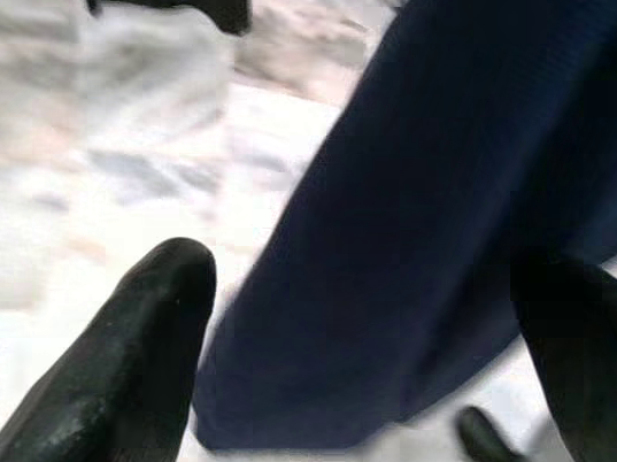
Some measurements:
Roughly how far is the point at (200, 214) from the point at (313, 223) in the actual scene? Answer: 32.4 inches
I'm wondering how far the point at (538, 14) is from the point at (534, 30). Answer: 0.1 inches
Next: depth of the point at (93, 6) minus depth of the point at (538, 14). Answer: 39.5 inches
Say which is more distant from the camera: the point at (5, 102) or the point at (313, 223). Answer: the point at (5, 102)
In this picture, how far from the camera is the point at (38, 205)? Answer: 34.6 inches
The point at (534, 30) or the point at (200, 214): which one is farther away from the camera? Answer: the point at (200, 214)
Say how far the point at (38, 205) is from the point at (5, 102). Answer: 10.3 inches
